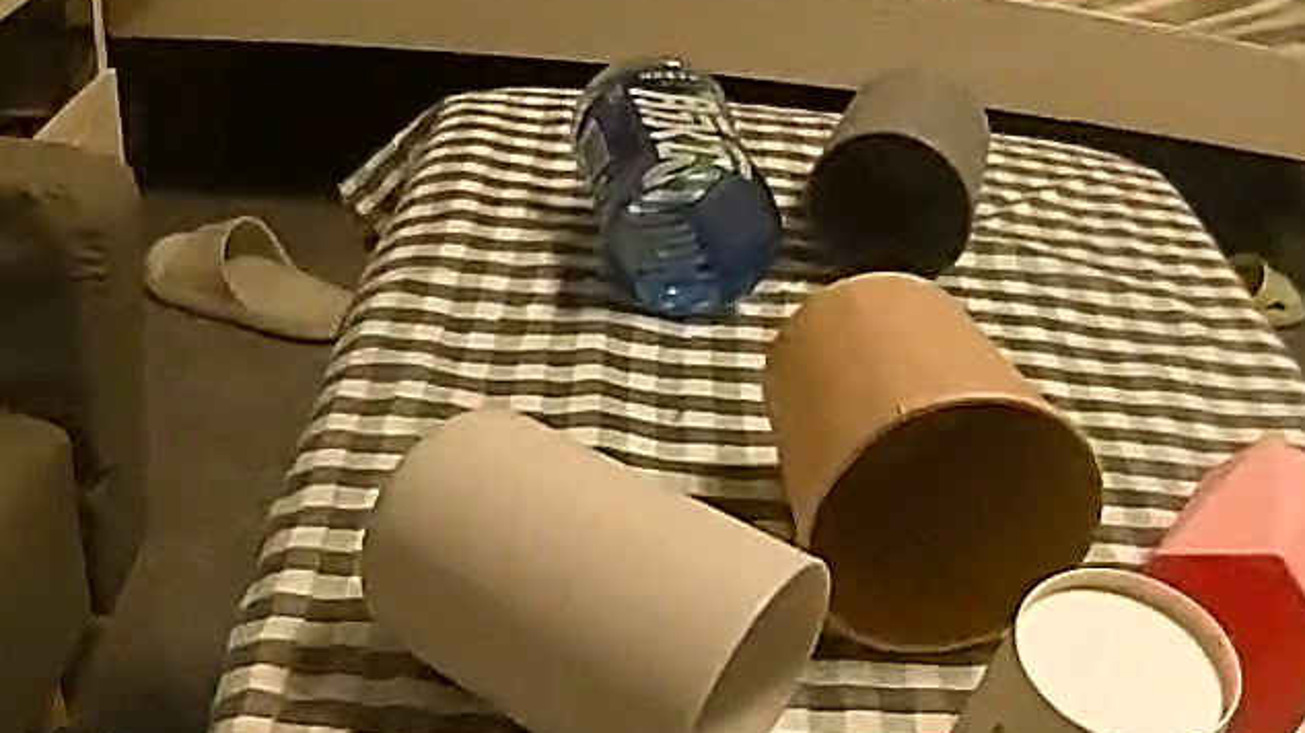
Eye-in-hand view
Determine whether the plain white cup @ x=628, y=620 is down or up from the brown cup @ x=937, y=480 in the image.
down
To end up at the plain white cup @ x=628, y=620, should the brown cup @ x=937, y=480 be nudged left or right?
left
If the fingers spread to 100 mm, is the plain white cup @ x=628, y=620 too wide for them?
nope
